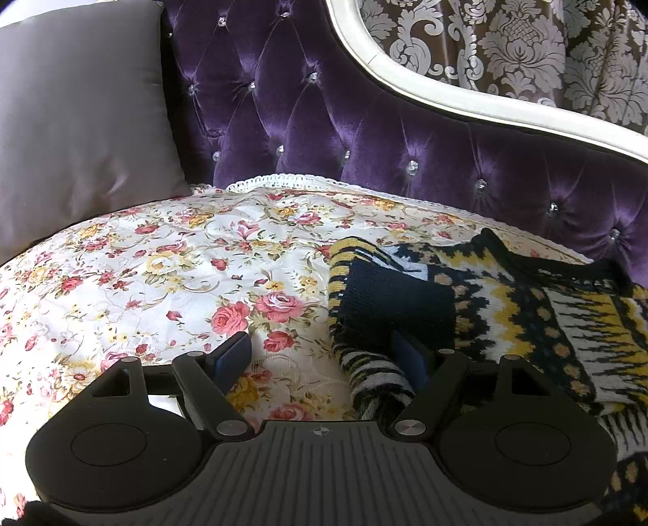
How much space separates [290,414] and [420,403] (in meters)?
0.07

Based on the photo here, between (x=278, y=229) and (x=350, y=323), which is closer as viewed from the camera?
(x=350, y=323)

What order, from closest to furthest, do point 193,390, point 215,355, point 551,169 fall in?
point 193,390 < point 215,355 < point 551,169

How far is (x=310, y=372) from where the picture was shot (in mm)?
138

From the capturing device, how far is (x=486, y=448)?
0.159 ft

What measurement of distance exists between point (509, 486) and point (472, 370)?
51 mm

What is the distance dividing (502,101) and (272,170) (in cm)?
33.8

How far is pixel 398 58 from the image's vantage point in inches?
13.53

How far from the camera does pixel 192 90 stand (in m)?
0.38

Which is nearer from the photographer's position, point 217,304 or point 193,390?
point 193,390

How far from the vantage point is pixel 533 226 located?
0.29m

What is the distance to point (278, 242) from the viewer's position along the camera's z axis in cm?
24.5

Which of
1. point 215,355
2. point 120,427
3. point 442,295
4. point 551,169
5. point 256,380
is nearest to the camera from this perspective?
point 120,427

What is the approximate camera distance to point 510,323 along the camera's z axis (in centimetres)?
14.7

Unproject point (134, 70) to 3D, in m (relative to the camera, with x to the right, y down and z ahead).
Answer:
(-0.230, -0.248, 0.260)

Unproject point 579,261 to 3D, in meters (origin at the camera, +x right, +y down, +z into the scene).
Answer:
(0.285, -0.010, 0.239)

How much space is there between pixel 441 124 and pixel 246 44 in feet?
0.99

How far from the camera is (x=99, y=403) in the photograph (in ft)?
0.19

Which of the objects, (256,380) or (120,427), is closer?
(120,427)

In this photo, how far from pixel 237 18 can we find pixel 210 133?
0.642ft

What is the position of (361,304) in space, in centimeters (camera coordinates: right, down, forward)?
(2.1, 1.7, 14.9)

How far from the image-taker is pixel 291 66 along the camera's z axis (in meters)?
0.36

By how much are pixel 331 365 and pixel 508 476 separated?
10.7 centimetres
